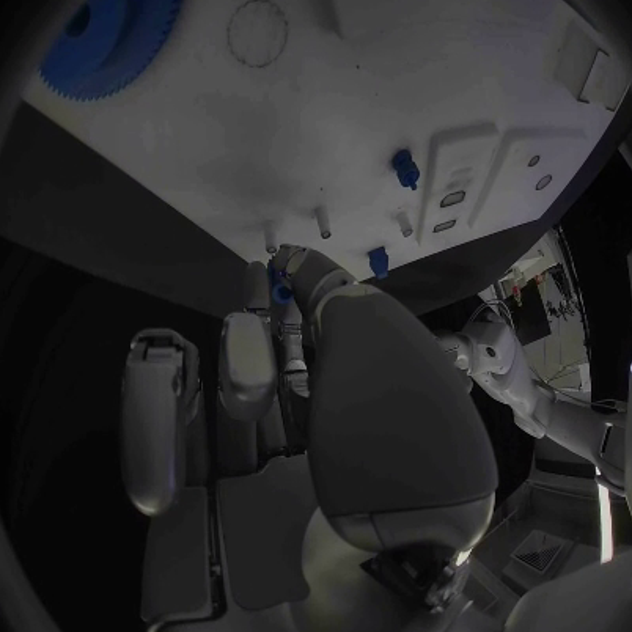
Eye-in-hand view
Please tell me the depth of the point at pixel [340, 117] as seen from the camera. -> 0.090 m
From where the camera stands, is the surface at [338, 217] or the surface at [227, 139] closer? -> the surface at [227, 139]
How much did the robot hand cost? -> I can't tell the robot hand's price from a photo.
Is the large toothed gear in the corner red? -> No, the large toothed gear is blue.
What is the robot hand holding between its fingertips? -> A small blue part is between the robot hand's fingertips.
